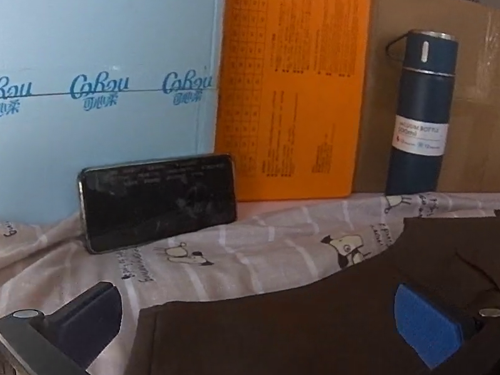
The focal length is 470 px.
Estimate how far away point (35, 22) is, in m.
0.317
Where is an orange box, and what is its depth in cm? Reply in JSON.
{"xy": [290, 81], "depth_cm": 50.2}
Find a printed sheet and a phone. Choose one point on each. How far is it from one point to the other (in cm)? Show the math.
Printed sheet: at (233, 261), depth ≈ 36.1 cm
Phone: at (158, 199), depth ≈ 40.1 cm
Difference in the image plane ≈ 8.2 cm
Depth difference = 40.1 − 36.1 = 4.0 cm
Total distance = √(difference in the image plane² + depth difference²) = √(8.2² + 4.0²) = 9.1 cm
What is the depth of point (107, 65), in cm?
36.3
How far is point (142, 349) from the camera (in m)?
0.242
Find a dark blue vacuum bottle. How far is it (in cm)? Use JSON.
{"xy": [421, 112], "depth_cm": 50.3}
